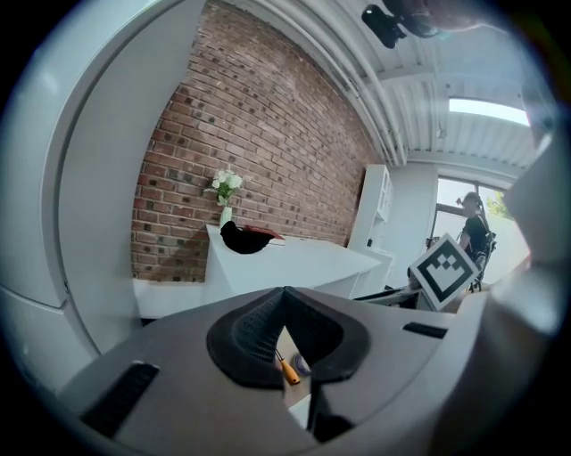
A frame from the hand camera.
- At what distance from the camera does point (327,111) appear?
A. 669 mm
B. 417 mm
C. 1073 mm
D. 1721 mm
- C. 1073 mm
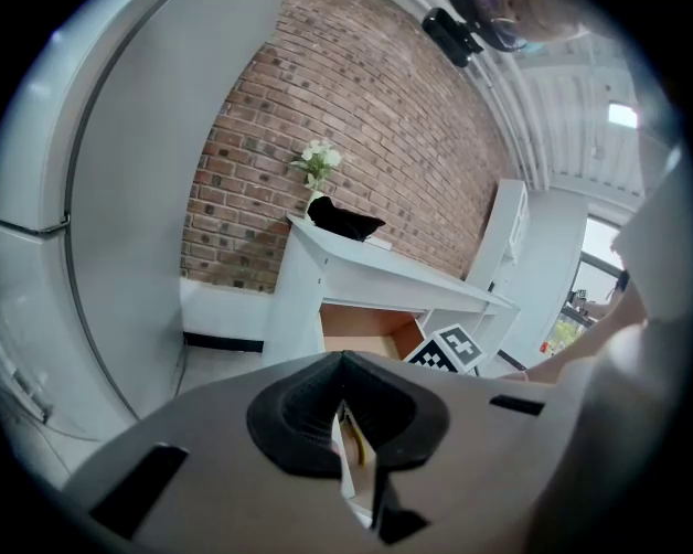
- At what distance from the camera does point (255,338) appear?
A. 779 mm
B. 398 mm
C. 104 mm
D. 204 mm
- A. 779 mm
